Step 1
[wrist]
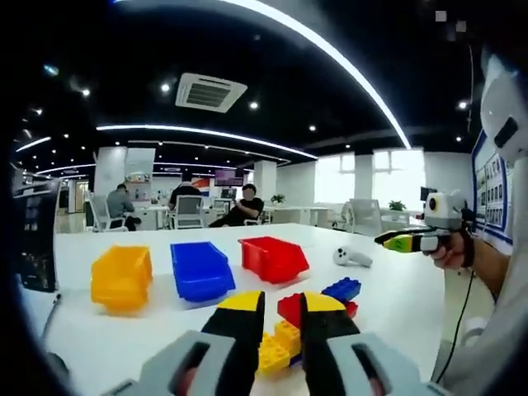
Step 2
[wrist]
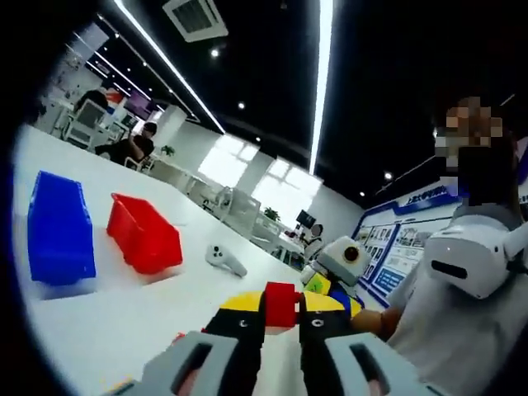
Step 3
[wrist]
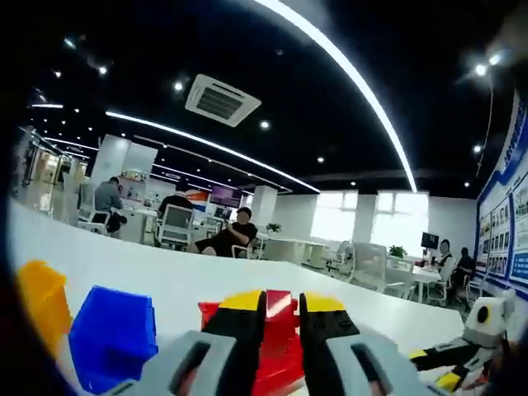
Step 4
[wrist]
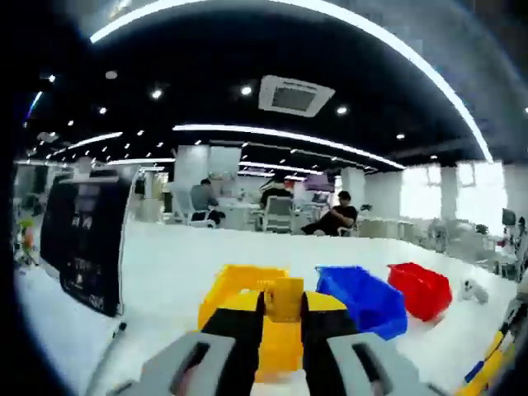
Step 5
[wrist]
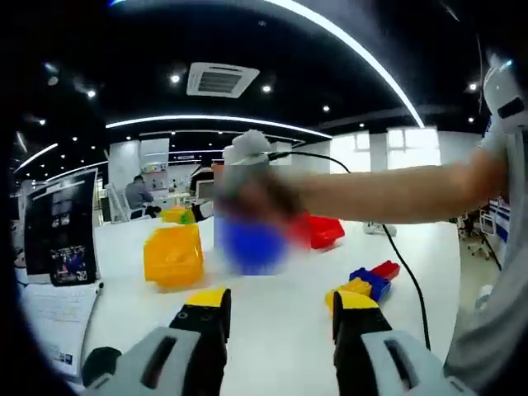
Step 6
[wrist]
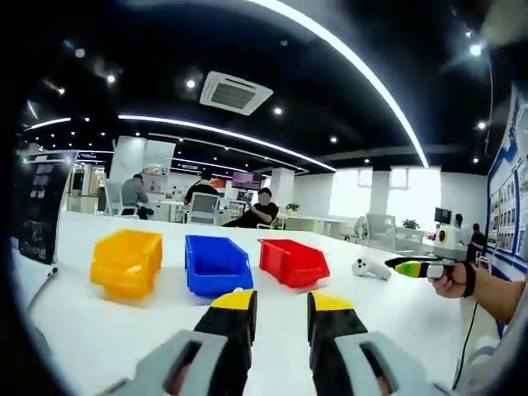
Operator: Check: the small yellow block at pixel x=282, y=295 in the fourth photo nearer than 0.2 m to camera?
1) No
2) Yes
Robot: 2)
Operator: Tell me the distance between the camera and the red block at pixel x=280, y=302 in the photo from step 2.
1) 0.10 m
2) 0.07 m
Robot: 1)
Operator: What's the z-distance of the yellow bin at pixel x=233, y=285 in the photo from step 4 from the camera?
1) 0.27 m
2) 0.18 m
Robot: 1)
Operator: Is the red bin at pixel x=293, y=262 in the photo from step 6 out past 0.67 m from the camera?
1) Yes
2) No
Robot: 2)
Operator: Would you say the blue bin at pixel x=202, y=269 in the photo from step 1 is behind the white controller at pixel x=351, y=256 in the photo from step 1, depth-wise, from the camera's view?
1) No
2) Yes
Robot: 1)
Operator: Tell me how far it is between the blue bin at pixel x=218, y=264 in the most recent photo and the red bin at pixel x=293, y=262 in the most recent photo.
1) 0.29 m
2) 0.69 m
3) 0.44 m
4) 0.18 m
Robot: 4)
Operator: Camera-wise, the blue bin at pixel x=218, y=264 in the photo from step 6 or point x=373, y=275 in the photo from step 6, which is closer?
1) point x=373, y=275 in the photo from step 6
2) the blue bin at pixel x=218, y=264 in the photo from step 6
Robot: 2)
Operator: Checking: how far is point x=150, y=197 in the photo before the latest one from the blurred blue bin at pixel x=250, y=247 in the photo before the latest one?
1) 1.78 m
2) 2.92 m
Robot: 2)
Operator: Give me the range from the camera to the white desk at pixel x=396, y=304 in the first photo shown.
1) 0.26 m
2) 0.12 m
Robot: 1)
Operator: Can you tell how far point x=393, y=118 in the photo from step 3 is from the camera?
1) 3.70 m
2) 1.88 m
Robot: 2)
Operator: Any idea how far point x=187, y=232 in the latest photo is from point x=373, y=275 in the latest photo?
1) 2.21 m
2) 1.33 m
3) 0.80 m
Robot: 3)
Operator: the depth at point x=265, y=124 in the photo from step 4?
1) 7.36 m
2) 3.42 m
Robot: 2)
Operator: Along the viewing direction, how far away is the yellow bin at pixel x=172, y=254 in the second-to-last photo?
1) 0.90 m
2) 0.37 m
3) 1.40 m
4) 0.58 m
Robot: 2)
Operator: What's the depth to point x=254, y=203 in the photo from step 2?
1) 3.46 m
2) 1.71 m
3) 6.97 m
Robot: 2)
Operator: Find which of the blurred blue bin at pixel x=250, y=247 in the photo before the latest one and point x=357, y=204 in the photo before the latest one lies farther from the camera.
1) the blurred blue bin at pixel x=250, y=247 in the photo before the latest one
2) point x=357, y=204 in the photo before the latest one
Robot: 1)
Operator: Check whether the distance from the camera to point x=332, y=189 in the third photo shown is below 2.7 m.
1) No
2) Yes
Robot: 1)
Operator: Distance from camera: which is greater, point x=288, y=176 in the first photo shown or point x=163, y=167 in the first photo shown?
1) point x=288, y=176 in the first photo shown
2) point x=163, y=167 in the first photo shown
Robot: 1)
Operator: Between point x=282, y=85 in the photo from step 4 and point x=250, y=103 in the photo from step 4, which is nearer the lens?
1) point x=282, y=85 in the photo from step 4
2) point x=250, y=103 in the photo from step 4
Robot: 1)
